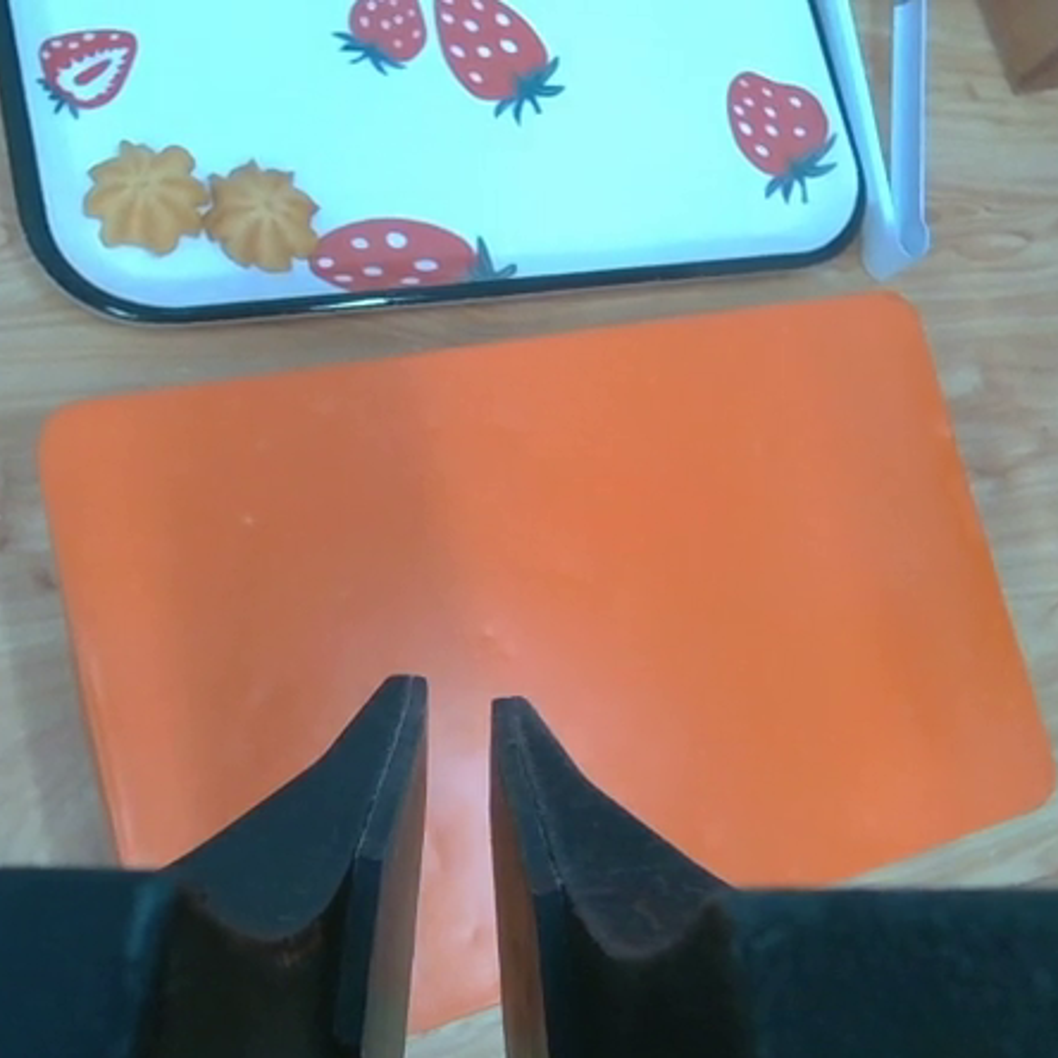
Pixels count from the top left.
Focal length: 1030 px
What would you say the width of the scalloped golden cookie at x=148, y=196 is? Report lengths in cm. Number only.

4.0

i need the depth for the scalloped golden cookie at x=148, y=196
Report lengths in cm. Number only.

37.6

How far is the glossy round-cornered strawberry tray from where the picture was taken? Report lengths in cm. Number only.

39.9

